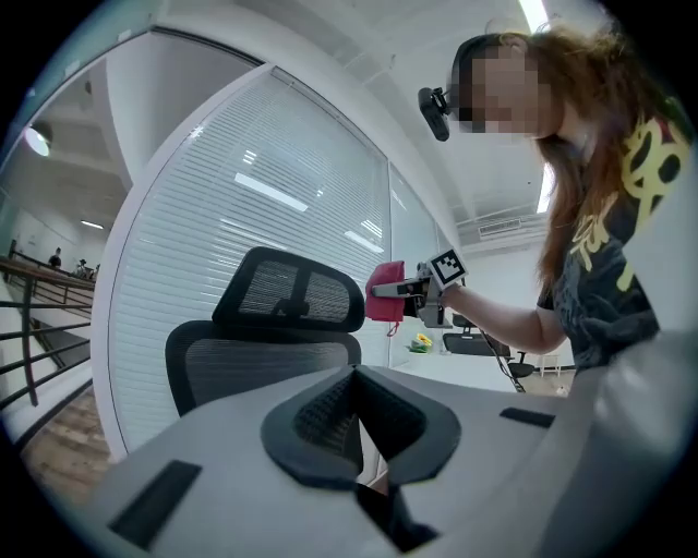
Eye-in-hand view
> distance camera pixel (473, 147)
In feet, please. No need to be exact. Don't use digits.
five feet
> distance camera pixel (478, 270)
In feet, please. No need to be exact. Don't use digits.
eleven feet
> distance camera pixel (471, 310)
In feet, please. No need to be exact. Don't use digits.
one foot
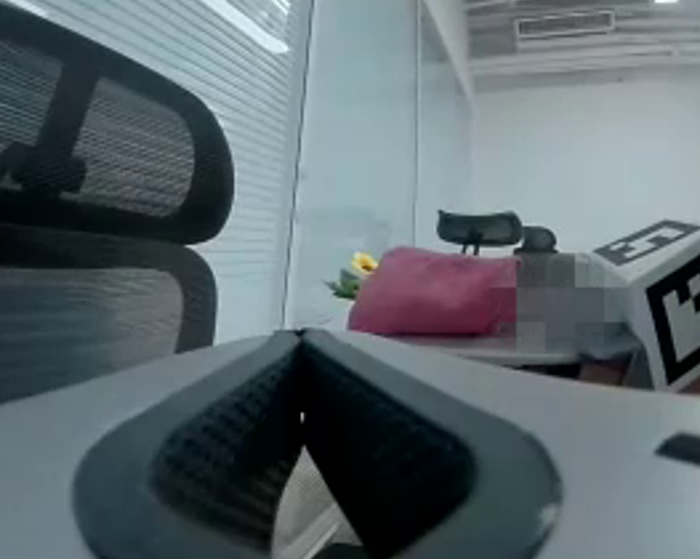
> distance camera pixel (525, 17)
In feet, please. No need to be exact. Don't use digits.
ten feet
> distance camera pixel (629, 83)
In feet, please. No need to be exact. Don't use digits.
eleven feet
